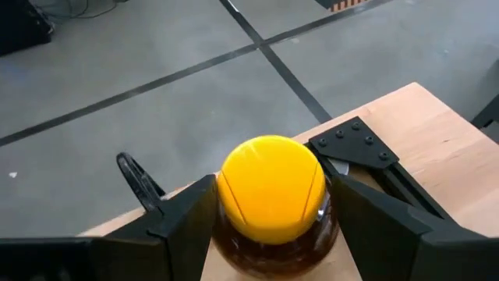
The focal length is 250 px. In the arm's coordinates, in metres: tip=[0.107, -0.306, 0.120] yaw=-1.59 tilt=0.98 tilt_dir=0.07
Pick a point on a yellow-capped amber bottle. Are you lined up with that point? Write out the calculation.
Yellow-capped amber bottle: at (271, 204)
Going straight down, the gripper lands at: (278, 184)
Error right in the picture ≈ -0.003 m
Error up in the picture ≈ -0.012 m
Picture right, in the arm's axes = (cos(yaw), sin(yaw)) = (cos(-1.59), sin(-1.59)) = (-0.019, -1.000)
Picture up, in the arm's axes = (-sin(yaw), cos(yaw)) = (1.000, -0.019)
Move = error right × picture right + error up × picture up = -0.003 × (-0.019, -1.000) + (-0.012) × (1.000, -0.019) = (-0.012, 0.003) m
Goal = tip + move = (0.107, -0.306) + (-0.012, 0.003) = (0.095, -0.303) m
Length of the move = √((-0.012)² + 0.003²) = 0.012 m
Lined up (within 0.02 m)? 0.012 < 0.02, so yes
